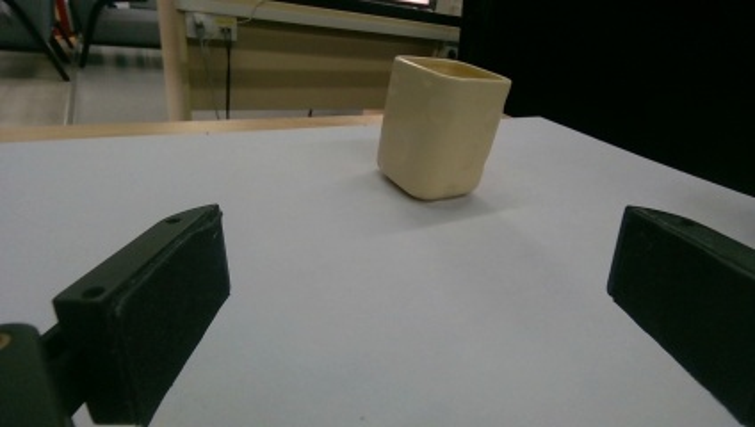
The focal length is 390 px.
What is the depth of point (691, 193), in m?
0.484
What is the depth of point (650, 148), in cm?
114.9
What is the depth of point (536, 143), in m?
0.572
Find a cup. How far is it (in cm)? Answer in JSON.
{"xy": [447, 95], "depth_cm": 29.7}
